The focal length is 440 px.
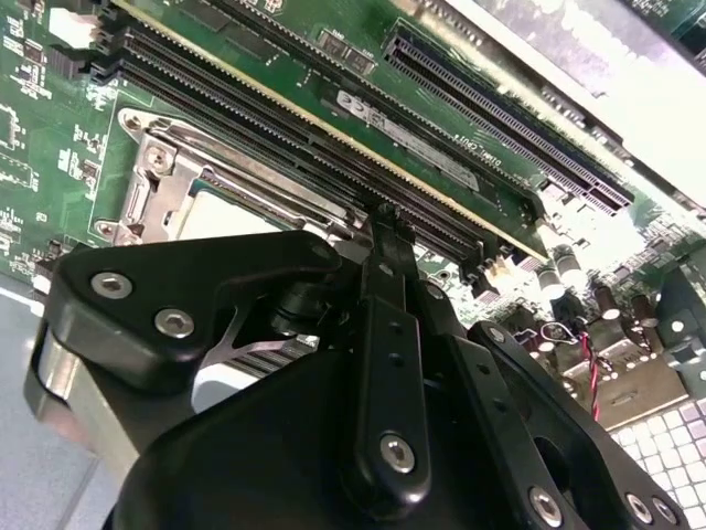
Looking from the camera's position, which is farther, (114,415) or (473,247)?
(473,247)

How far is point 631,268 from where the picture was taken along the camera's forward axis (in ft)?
0.537

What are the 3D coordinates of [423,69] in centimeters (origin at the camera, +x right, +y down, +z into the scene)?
(1.9, -5.2, 11.6)

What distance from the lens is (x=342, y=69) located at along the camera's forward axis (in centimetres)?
12.6

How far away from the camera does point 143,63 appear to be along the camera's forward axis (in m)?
0.127

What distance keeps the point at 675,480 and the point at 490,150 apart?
129mm

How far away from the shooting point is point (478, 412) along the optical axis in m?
0.079

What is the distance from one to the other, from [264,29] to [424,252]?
94mm

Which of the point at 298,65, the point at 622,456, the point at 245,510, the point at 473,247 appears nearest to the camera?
the point at 245,510

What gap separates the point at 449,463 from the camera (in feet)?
0.244

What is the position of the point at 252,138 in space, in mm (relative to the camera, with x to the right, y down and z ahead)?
(-32, -40, 139)

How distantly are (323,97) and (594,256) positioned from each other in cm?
11.8

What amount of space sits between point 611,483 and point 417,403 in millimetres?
40

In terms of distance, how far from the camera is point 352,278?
0.118 m

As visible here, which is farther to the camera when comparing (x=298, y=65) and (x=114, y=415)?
(x=298, y=65)

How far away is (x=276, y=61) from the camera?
0.360 feet

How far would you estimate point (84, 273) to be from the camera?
0.071 meters

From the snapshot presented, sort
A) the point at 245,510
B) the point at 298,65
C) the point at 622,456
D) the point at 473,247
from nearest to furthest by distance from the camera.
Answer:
the point at 245,510
the point at 622,456
the point at 298,65
the point at 473,247

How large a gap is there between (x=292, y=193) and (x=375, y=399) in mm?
101

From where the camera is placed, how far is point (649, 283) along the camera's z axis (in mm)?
167

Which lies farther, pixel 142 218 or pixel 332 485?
pixel 142 218

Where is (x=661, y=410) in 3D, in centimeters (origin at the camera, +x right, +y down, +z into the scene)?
(11.5, 5.5, 16.0)

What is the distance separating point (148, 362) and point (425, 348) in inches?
2.49
